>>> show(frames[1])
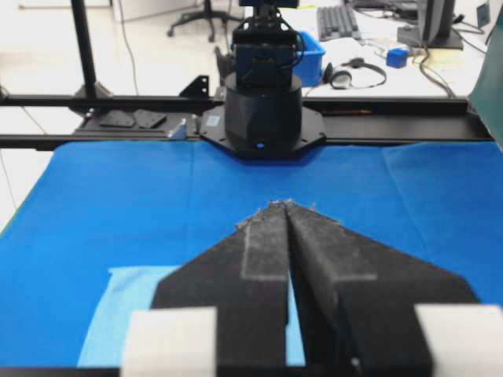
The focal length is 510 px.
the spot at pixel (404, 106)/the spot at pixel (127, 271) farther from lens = The spot at pixel (404, 106)
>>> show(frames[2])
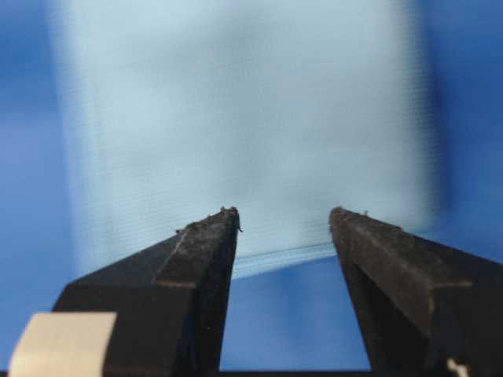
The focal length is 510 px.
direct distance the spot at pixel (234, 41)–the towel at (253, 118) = 3.0cm
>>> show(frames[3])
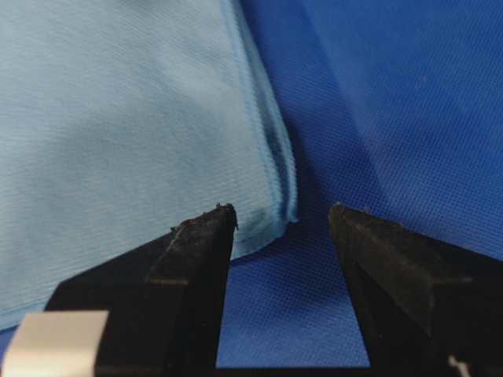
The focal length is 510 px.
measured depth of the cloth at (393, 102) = 18.5cm
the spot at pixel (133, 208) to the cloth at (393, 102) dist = 10.0cm
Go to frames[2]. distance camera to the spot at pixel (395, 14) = 18.5cm
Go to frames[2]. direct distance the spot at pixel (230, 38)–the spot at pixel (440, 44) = 7.7cm
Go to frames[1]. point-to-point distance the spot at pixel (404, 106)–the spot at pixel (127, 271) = 51.4cm
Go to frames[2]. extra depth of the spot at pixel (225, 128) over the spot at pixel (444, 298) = 11.8cm
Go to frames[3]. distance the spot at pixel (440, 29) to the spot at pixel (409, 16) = 1.2cm
